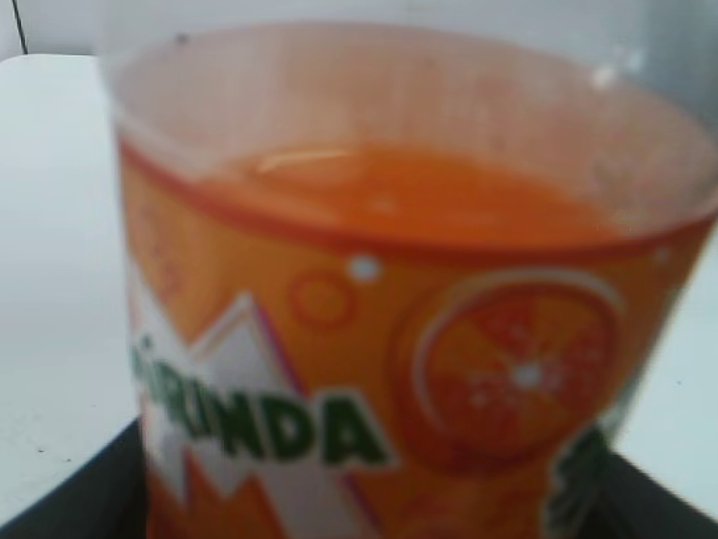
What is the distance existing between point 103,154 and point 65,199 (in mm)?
65

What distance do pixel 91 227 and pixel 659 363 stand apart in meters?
0.291

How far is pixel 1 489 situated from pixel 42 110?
367 millimetres

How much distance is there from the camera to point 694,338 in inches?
12.01

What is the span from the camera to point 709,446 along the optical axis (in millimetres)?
252

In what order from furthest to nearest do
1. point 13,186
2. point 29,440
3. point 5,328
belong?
point 13,186 > point 5,328 > point 29,440

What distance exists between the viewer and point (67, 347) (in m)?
0.272

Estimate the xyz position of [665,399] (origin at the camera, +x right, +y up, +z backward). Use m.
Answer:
(0.124, -0.052, -0.271)

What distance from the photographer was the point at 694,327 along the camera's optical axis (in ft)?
1.022

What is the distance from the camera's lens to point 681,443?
0.253 meters

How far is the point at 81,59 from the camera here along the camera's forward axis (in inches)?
23.70

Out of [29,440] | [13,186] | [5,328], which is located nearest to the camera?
[29,440]

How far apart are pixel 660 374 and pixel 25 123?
445 millimetres

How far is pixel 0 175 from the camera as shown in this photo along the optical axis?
15.64 inches

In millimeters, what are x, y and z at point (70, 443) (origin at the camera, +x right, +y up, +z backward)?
(-102, -62, -231)

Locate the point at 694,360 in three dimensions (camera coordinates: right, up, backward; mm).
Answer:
(146, -39, -292)

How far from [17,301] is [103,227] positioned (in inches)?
2.81

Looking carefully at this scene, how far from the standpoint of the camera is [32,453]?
0.743 ft

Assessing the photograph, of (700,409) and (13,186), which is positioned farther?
(13,186)

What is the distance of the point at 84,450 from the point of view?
9.02 inches

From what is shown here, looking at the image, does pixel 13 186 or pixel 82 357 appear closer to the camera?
pixel 82 357

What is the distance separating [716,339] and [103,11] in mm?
535
